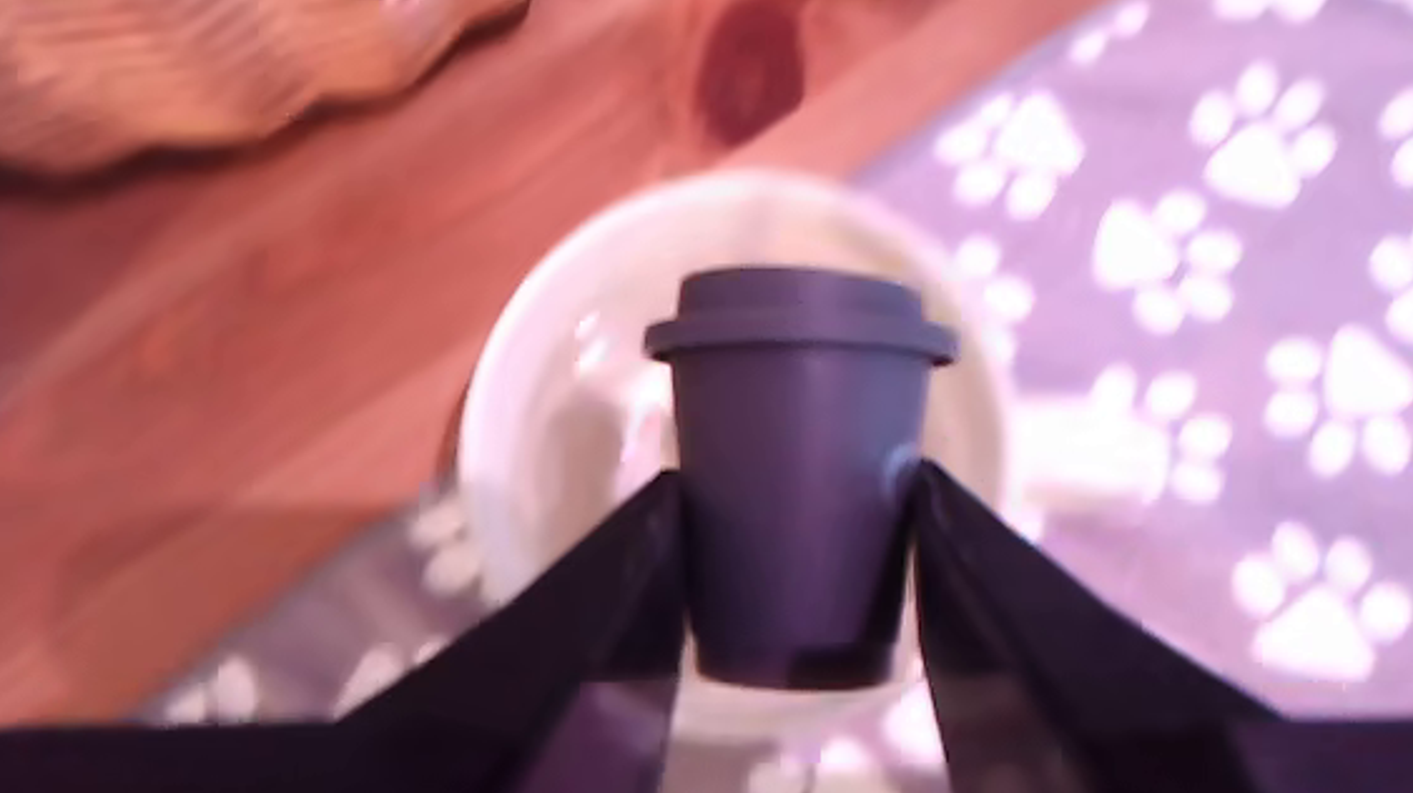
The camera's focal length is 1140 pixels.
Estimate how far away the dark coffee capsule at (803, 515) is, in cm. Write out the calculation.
Physical size ≈ 4.1 cm
Edge pixels: (803, 267), (803, 691)
Apparent size = 691 − 267 = 424 px
Distance from the camera = focal length × physical size ÷ apparent size = 1140 × 4.1 ÷ 424 = 11.0 cm
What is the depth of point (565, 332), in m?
0.206
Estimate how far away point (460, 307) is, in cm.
25.8
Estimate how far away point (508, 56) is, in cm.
28.0
